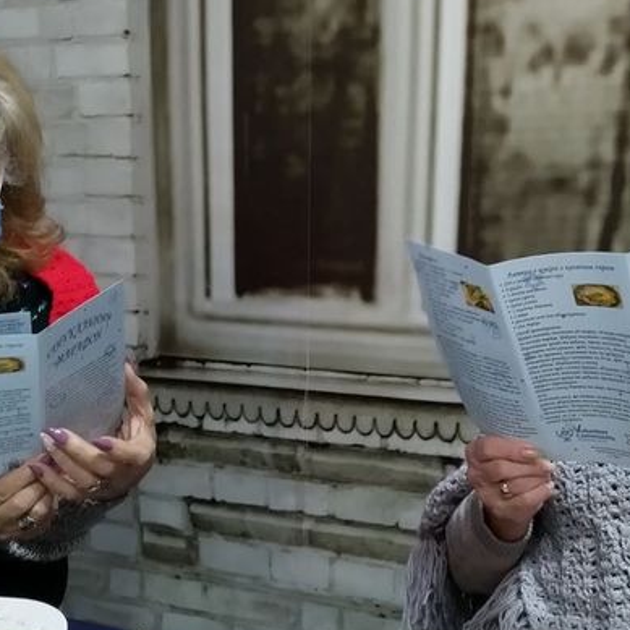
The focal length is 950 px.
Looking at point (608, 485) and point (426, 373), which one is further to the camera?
point (426, 373)

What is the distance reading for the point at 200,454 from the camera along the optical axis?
2189mm

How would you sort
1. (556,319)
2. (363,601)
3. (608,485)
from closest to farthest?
(556,319) < (608,485) < (363,601)

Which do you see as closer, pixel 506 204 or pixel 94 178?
pixel 506 204

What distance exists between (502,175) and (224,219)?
0.62m

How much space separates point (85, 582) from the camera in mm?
2371

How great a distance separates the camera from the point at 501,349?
1052 millimetres

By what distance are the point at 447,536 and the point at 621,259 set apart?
638 mm

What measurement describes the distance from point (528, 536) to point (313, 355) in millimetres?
783

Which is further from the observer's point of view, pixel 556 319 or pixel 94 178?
pixel 94 178

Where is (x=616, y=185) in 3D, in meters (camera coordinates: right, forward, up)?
(0.55, 1.76, 0.24)

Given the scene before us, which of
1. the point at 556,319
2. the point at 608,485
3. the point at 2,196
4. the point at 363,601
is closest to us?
the point at 556,319

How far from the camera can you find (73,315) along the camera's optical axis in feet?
3.98

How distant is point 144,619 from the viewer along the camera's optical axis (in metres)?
2.32

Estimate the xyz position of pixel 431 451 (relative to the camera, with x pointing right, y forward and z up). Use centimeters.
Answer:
(24, 196, -28)

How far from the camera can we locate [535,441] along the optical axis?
112 cm

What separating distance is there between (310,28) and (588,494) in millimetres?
1116

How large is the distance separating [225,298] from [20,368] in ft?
3.00

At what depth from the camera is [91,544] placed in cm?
235

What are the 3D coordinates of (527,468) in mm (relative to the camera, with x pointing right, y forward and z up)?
(278, 1236, -202)

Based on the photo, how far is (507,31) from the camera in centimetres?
180

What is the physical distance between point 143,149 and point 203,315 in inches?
15.1

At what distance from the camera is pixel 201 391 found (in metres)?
2.15
